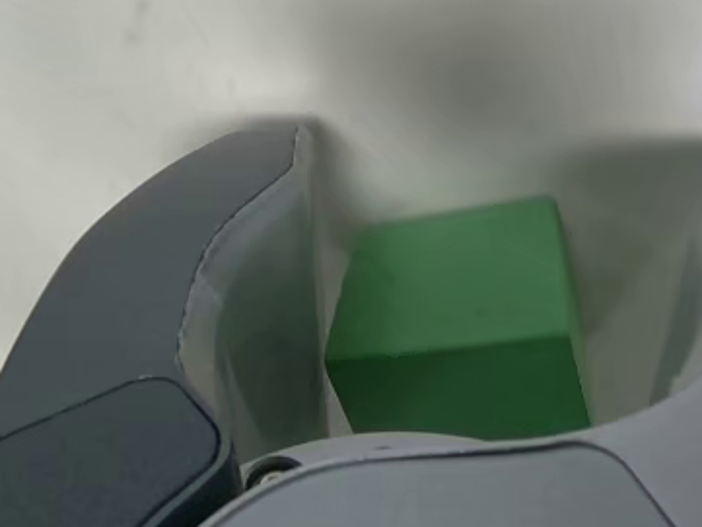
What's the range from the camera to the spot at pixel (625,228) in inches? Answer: 5.9 inches
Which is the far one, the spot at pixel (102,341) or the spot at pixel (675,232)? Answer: the spot at pixel (675,232)
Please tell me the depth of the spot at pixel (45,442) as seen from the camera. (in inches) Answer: 2.8 inches
